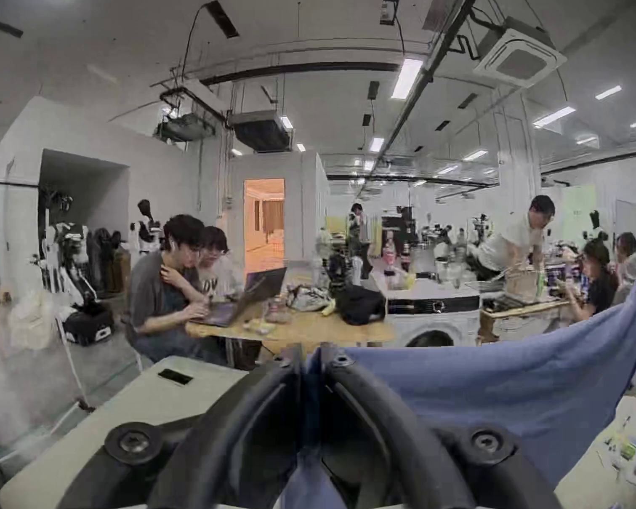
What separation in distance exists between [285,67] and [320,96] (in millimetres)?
3577

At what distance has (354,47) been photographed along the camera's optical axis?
3.08 m

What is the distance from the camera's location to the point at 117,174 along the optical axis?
3371 mm

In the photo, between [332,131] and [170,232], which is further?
[332,131]

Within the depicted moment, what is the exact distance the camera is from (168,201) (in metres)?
4.49

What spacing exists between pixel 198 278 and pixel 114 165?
399.2 cm

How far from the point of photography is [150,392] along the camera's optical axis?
67.8 centimetres

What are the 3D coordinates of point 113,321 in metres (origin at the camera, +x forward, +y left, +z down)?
(1.898, 2.191, 0.768)

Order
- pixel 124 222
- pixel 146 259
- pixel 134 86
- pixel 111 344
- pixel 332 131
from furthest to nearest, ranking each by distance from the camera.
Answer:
pixel 332 131
pixel 134 86
pixel 124 222
pixel 111 344
pixel 146 259

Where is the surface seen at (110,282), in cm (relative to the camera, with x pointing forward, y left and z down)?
(315.6, 364.1, 56.4)

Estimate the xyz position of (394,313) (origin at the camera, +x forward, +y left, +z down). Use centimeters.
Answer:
(120.0, -40.0, 30.9)

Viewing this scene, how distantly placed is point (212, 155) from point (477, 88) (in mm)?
7540

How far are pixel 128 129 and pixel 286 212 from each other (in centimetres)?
417.9

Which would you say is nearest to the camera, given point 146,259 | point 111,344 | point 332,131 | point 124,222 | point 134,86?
point 146,259

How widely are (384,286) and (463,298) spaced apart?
1.518 ft

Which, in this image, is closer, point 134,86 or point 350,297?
point 350,297

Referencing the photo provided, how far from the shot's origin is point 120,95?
13.561 feet

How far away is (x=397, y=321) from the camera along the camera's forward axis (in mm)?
1197

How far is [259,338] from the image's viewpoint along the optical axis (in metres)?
0.99

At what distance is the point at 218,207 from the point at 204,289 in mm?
4804

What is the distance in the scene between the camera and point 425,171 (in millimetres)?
7981

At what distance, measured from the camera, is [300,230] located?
19.967 feet

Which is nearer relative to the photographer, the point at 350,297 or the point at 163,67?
the point at 350,297
